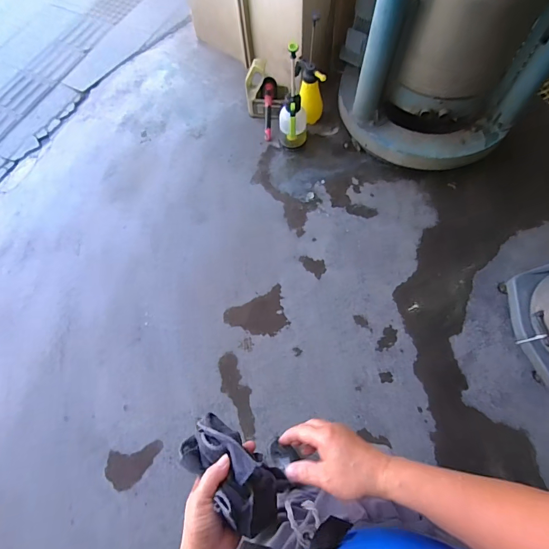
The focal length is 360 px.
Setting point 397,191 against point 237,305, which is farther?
point 397,191

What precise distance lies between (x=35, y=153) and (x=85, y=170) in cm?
47.0

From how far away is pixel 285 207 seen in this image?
1.703 metres

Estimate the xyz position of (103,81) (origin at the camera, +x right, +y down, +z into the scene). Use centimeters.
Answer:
(-109.4, -123.6, 229.5)

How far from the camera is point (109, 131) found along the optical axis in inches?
80.59

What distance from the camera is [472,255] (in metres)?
1.628

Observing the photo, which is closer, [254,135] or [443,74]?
[443,74]

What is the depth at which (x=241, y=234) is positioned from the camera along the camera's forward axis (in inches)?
63.80

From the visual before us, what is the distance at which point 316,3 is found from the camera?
153.5 centimetres

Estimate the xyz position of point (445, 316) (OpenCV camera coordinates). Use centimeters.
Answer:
(70.2, 17.5, 147.2)

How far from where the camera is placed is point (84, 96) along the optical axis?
227.8cm

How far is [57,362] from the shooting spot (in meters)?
1.473

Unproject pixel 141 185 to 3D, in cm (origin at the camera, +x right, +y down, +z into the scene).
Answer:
(-66.1, -44.3, 178.2)

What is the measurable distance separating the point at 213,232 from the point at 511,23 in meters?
1.355

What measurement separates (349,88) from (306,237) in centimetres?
78.0

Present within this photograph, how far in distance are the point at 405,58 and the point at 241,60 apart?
1.024 metres

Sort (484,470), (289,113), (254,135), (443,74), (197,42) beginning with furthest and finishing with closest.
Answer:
(197,42)
(254,135)
(289,113)
(443,74)
(484,470)

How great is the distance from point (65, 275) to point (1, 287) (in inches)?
11.99

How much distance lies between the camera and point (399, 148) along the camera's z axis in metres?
1.633

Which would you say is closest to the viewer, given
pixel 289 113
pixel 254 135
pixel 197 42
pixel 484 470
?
pixel 484 470

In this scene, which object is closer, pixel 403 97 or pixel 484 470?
pixel 484 470

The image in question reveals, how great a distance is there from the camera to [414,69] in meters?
1.445

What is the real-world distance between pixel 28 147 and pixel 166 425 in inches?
73.76
